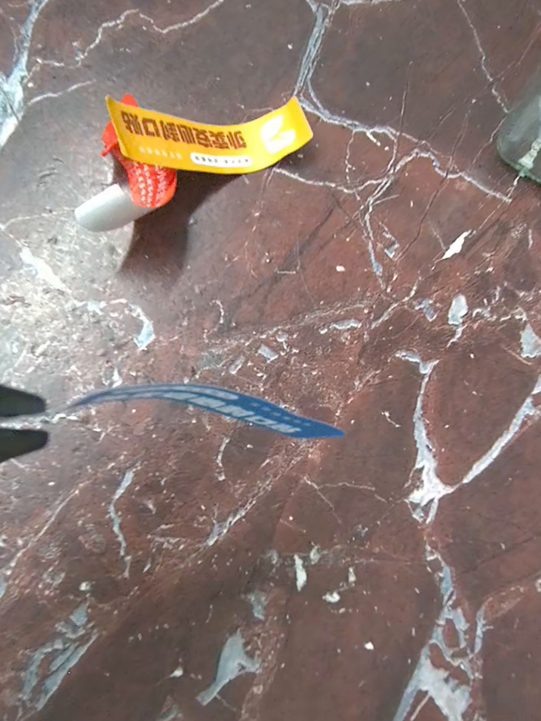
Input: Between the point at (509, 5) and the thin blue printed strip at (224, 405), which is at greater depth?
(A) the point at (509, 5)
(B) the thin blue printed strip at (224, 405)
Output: (A)
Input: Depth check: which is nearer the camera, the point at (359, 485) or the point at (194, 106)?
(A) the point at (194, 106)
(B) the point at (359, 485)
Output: (B)
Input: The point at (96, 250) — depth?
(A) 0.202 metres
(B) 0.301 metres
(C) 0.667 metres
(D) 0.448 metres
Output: (A)
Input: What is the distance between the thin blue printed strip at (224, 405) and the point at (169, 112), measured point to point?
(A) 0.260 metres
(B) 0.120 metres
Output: (B)
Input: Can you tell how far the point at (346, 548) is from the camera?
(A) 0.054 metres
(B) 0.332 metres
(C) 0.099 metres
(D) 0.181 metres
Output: (D)
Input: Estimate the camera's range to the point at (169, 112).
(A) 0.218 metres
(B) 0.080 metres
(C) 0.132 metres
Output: (A)
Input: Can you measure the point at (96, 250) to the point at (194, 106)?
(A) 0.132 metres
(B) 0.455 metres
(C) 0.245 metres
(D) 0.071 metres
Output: (D)
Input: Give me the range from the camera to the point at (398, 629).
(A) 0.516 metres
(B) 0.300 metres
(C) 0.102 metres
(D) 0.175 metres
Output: (D)
